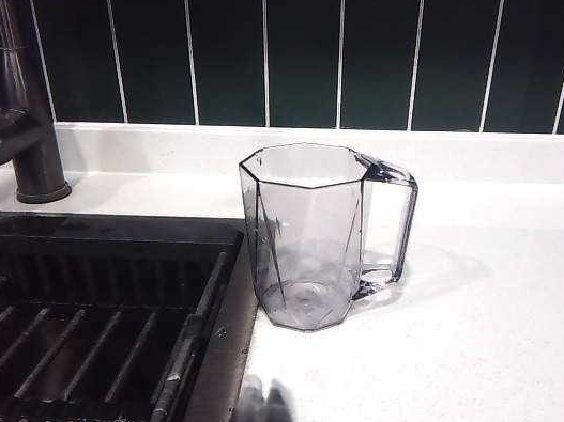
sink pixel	90,327
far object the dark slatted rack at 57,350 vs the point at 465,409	dark slatted rack at 57,350
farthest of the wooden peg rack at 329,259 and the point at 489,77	not in the image
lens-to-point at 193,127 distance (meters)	0.539
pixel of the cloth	not in the image
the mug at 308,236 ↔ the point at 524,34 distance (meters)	0.357
